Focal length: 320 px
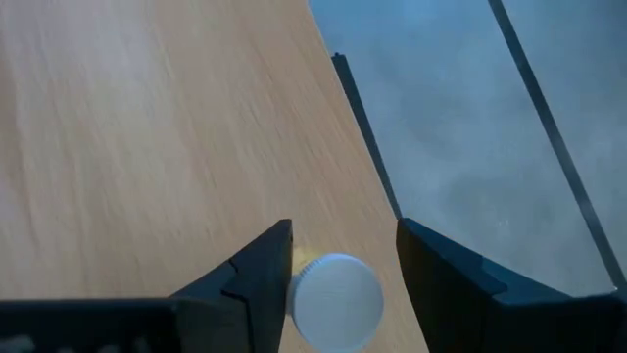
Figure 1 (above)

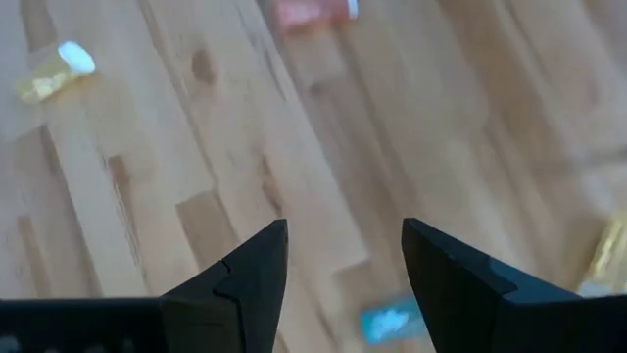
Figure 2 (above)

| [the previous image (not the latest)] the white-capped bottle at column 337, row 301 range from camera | 8 cm |
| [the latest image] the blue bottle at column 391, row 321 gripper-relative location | right by 4 cm, down by 12 cm and forward by 8 cm |
